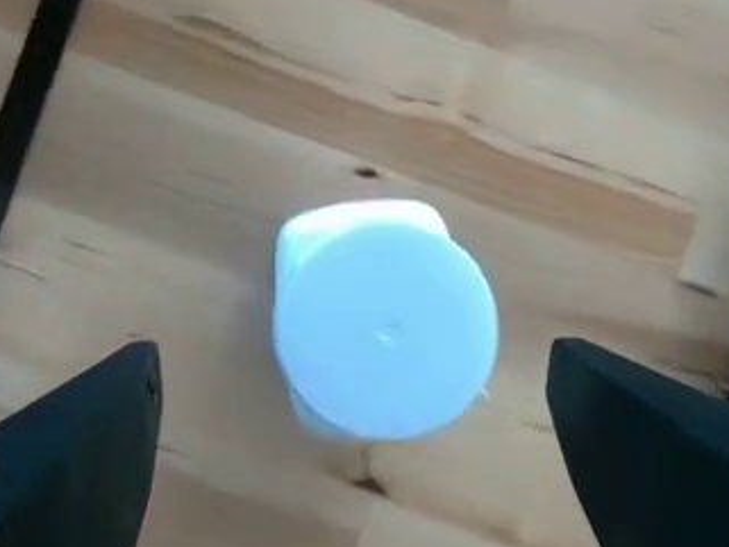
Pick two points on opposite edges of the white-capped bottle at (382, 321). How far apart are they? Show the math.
Actual size ≈ 3.9 cm
Edges: (271, 321), (498, 321)
Apparent size = 498 - 271 = 227 px
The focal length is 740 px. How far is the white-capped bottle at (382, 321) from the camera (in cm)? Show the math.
Depth = focal length · actual size / apparent size = 740 · 3.9 / 227 = 12.7 cm
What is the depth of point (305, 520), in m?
0.218
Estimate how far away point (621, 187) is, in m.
0.227
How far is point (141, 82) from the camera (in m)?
0.222
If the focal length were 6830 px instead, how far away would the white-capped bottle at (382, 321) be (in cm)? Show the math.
Depth = focal length · actual size / apparent size = 6830 · 3.9 / 227 = 117.3 cm
